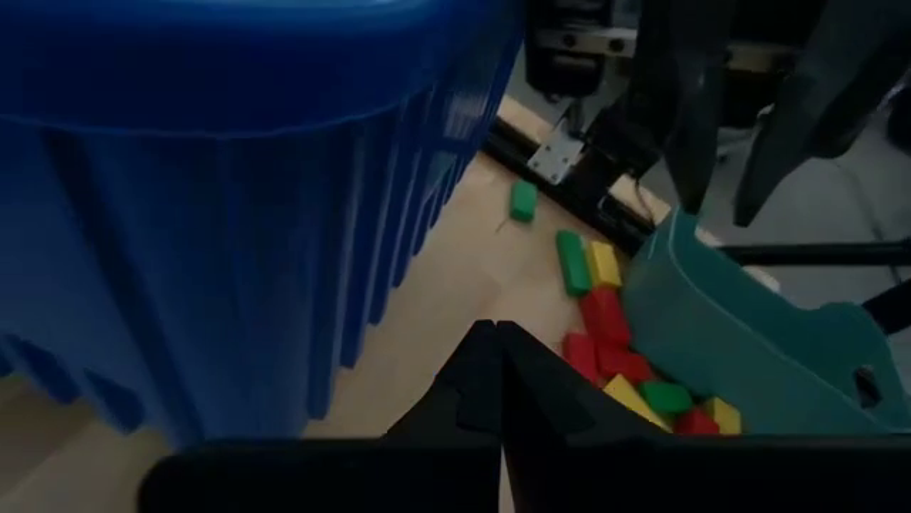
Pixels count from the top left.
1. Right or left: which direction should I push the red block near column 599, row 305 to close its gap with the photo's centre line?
left
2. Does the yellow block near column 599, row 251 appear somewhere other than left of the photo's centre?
yes
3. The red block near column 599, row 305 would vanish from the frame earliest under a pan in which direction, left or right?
left
